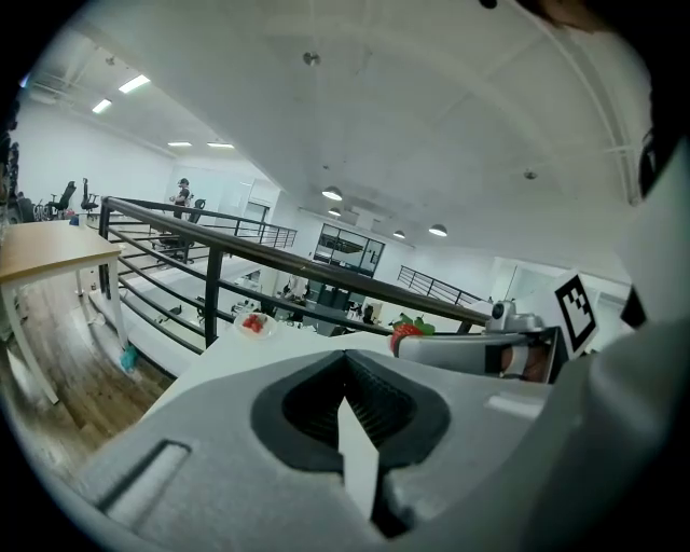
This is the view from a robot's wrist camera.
Q: The spot at pixel (425, 198): less than 8 m from camera? True or false?
A: True.
Q: How far does the spot at pixel (437, 360) lie from the point of view of this shot? No need to be exact.
A: Approx. 0.1 m.
Q: Distance of the spot at pixel (289, 161) from the lens? No need to be exact.
A: Approx. 3.6 m.
Q: Identify the one closer to the camera: the spot at pixel (349, 151) or the spot at pixel (288, 168).
A: The spot at pixel (349, 151).
Q: Which would the camera see as farther away: the spot at pixel (317, 177) or the spot at pixel (283, 334)?
A: The spot at pixel (317, 177).
Q: Can you measure the spot at pixel (317, 177) to the spot at pixel (349, 151)? No need to be exact.
A: Approx. 1.9 m.
